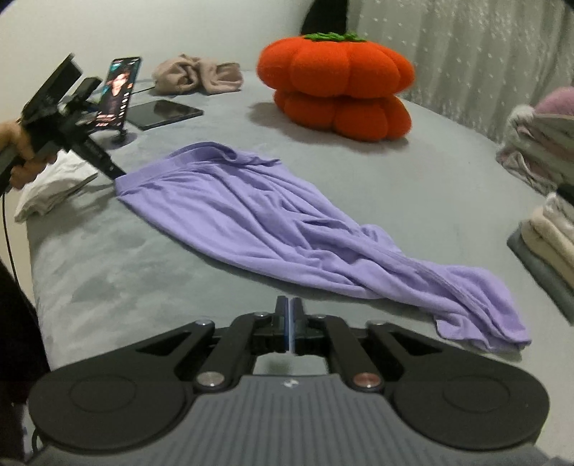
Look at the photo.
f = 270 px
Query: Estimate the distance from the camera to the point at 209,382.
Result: around 5.6cm
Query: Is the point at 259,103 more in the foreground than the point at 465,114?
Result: yes
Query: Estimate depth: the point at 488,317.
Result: around 21.6cm
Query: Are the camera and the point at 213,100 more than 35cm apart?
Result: yes
